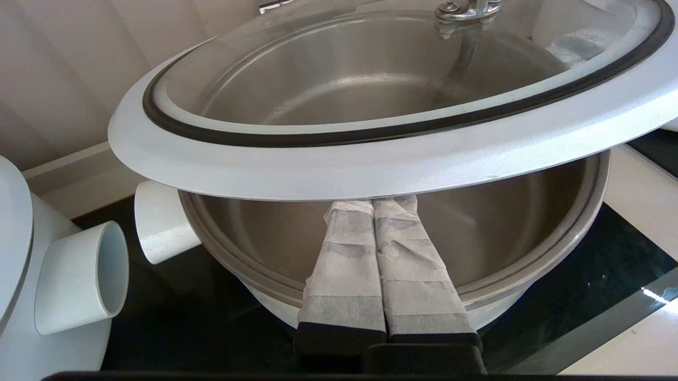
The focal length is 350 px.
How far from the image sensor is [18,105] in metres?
0.355

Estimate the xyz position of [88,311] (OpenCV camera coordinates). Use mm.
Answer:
(-160, 74, 218)

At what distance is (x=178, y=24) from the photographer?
1.070 ft

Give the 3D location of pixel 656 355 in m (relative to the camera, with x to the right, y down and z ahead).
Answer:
(0.249, 0.125, 0.269)

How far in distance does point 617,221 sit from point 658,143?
0.141 metres

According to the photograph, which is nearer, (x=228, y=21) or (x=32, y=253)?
(x=32, y=253)

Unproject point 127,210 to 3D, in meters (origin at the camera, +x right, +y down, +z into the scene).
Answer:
(-0.229, 0.016, 0.372)

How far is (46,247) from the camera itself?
24.3 cm

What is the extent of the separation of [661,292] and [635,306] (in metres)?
0.028

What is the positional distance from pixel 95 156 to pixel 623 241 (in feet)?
1.861

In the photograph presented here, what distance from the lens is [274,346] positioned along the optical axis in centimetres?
28.0

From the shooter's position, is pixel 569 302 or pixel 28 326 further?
pixel 569 302

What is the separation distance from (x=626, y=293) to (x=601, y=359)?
2.55 inches

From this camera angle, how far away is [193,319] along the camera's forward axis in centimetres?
29.8

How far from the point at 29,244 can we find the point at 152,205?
7.5 centimetres

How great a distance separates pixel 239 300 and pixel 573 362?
0.278 m

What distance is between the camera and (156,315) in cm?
30.2

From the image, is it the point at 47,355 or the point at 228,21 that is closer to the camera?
the point at 47,355

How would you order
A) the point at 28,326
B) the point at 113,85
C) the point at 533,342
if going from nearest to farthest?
the point at 28,326, the point at 533,342, the point at 113,85

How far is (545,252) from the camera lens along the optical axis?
0.177 m

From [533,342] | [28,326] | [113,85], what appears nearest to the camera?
[28,326]

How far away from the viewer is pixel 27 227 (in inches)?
8.98

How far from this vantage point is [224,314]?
29.9cm
